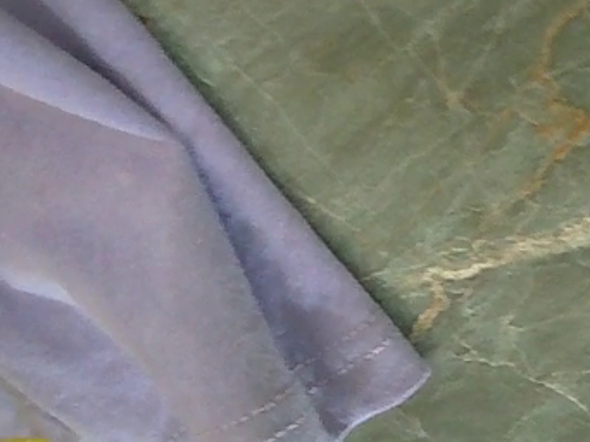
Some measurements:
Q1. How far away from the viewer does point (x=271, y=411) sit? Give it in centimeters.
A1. Looks like 17.7 cm.

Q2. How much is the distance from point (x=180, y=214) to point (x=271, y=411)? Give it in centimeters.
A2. Close to 5.6 cm.

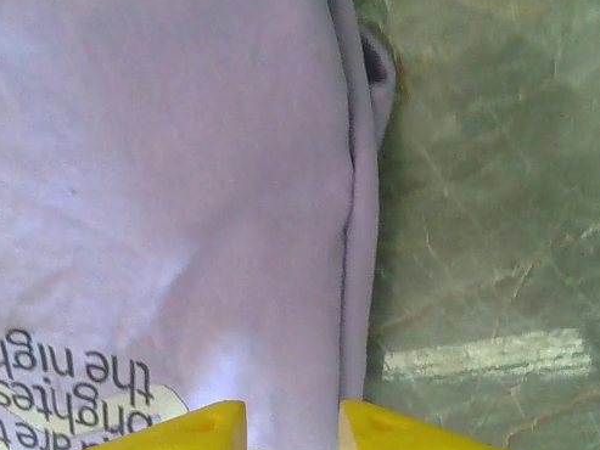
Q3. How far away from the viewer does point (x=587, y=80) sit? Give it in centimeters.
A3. Looks like 12.7 cm.

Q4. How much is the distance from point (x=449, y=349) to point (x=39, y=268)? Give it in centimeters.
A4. Close to 15.9 cm.

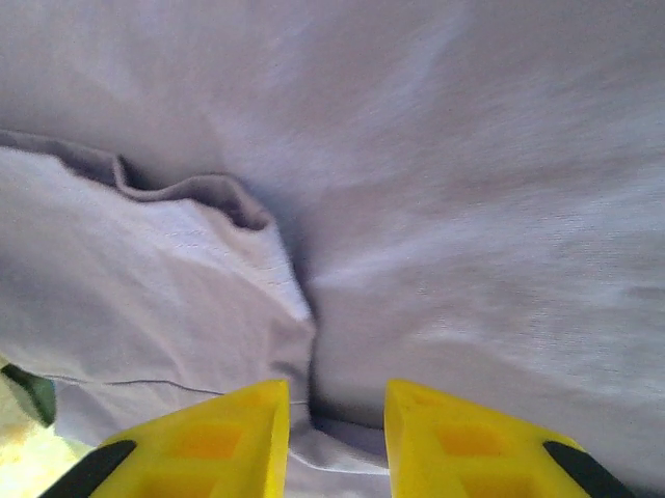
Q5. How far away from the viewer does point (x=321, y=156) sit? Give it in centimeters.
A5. Looks like 10.6 cm.

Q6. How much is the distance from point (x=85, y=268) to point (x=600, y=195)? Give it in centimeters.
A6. Close to 21.2 cm.

